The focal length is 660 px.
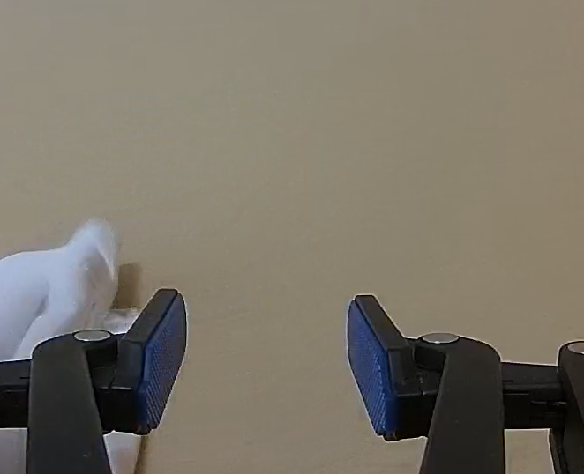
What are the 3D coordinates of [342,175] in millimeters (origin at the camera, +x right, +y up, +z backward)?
(29, 34, -368)

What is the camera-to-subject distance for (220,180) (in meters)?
0.39

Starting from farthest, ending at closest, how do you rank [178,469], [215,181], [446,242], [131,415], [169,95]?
[169,95] → [215,181] → [446,242] → [178,469] → [131,415]

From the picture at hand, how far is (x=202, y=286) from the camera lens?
33.7 cm

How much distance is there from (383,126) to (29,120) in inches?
11.51

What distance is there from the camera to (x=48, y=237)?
1.286 ft

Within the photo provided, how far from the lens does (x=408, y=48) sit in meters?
0.44

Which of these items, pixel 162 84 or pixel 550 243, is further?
pixel 162 84

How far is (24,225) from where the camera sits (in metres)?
0.41

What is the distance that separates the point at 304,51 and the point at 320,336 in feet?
0.82

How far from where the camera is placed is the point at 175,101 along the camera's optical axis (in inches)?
18.24

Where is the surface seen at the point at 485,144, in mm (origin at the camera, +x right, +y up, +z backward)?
(110, 50, -359)

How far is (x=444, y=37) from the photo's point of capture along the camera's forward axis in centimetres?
44.1

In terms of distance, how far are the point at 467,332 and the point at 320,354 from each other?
6.6 cm

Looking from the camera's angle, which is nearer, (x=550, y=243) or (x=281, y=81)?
(x=550, y=243)

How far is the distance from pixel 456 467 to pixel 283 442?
8.20 inches

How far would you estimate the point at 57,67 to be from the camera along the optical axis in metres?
0.55

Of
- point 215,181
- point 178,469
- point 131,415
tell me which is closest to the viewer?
point 131,415

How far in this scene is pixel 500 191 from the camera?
0.33m

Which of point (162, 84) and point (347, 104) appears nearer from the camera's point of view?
point (347, 104)

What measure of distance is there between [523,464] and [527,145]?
199 millimetres

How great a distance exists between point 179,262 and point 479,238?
158 millimetres

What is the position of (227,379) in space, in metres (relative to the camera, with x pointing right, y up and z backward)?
(-0.029, -0.065, -0.295)
